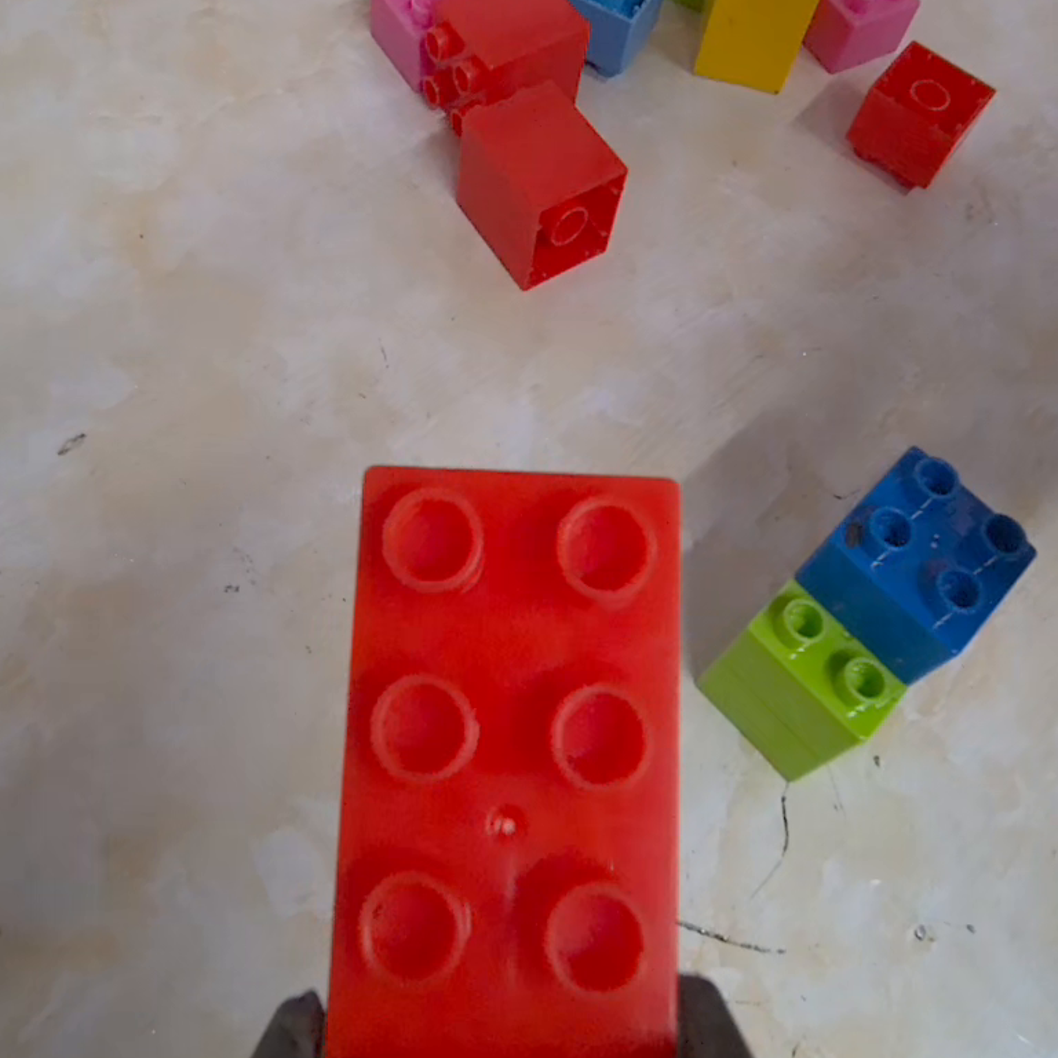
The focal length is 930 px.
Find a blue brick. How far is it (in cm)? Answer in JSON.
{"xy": [920, 564], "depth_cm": 18.4}
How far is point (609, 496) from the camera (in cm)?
8.7
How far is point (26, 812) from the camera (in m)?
0.203
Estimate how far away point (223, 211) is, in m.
0.280
